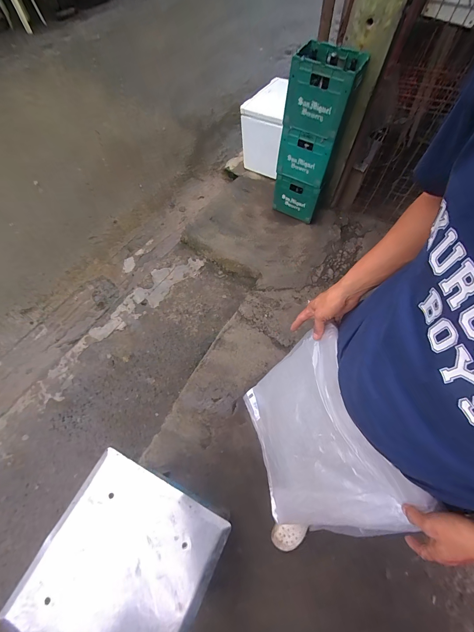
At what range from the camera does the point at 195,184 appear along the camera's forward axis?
7.097 feet

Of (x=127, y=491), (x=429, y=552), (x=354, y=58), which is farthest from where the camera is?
(x=354, y=58)

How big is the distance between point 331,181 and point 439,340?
1.730 m

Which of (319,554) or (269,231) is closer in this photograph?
(319,554)

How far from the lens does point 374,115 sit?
54.54 inches

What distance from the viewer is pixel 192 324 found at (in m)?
1.650

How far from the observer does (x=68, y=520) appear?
65.5 cm

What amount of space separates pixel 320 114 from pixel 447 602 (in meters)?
2.014

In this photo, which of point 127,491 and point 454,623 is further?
point 454,623

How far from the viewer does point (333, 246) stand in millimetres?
1738

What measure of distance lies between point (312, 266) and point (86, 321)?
1.465 m

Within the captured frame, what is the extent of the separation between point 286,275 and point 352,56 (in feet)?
3.449

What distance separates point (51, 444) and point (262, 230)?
172.5 centimetres

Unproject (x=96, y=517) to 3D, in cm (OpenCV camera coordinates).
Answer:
(-34.6, 49.8, 65.9)

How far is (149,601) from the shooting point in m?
0.593

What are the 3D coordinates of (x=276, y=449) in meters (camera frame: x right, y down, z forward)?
(0.098, 0.327, 0.658)

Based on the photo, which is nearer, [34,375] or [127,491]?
[127,491]

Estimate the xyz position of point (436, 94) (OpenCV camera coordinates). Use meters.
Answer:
(0.929, -1.029, 1.244)

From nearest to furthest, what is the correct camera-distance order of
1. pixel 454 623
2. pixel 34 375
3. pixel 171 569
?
pixel 171 569 < pixel 454 623 < pixel 34 375

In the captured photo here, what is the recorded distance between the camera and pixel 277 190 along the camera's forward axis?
177.0cm

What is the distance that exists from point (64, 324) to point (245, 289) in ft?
3.844

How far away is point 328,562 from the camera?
0.999 metres

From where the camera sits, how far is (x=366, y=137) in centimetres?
146.6
